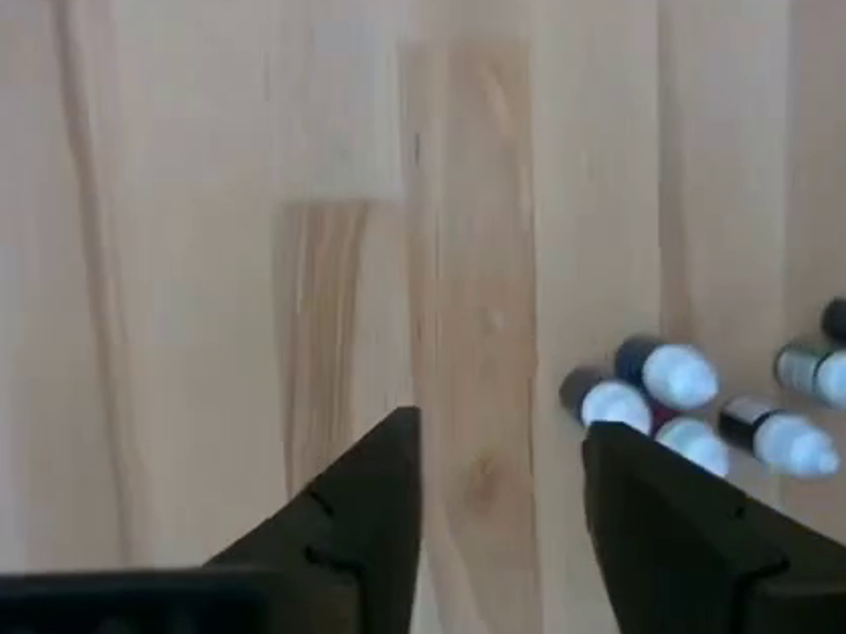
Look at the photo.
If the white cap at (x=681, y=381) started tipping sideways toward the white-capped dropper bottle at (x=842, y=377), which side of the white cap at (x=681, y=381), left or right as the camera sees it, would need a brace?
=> right
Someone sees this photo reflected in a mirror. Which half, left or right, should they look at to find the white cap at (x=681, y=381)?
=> left
